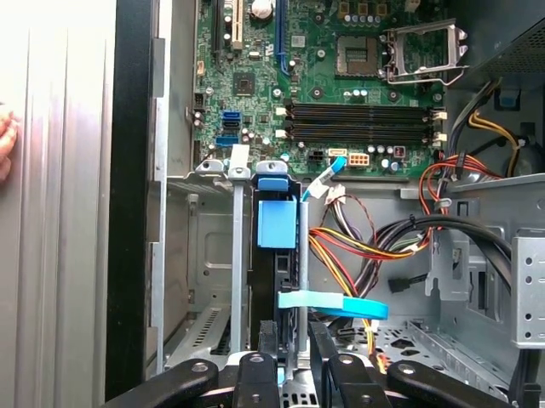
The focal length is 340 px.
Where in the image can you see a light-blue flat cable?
(331, 303)

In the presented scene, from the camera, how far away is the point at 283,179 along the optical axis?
181mm

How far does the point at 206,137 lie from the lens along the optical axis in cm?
32.9

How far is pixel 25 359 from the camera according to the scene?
34.3 cm

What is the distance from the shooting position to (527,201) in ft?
0.720

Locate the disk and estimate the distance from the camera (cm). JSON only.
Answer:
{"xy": [277, 223], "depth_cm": 18.7}

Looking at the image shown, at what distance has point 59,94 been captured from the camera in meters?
0.348

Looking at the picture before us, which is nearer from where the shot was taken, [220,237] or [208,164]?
[208,164]

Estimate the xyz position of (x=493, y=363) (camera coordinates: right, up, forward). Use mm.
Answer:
(167, -117, 251)

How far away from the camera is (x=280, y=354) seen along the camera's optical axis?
0.190 metres

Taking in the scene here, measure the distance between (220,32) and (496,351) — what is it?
0.364 m

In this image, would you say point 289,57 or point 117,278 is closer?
point 117,278

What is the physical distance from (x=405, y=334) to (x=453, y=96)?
0.796 ft

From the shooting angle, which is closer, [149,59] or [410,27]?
[149,59]

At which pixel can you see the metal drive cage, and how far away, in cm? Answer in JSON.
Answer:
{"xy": [209, 246], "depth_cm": 34.2}

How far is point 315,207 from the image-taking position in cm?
33.8

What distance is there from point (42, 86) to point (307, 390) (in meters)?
0.383

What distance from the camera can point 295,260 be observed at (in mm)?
194

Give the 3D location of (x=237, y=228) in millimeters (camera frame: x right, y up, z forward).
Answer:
(-20, -11, 189)

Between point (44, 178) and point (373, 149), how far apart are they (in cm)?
33.5
